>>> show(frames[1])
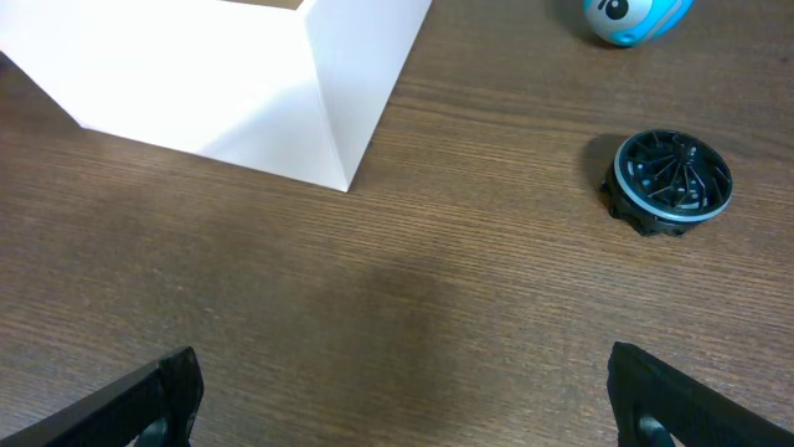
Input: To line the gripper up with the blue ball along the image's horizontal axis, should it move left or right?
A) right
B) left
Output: A
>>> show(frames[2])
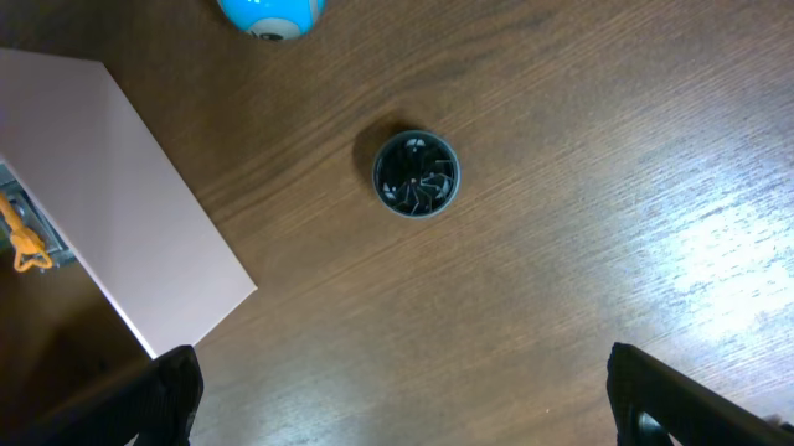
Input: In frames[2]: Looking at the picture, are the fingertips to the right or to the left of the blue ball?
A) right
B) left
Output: A
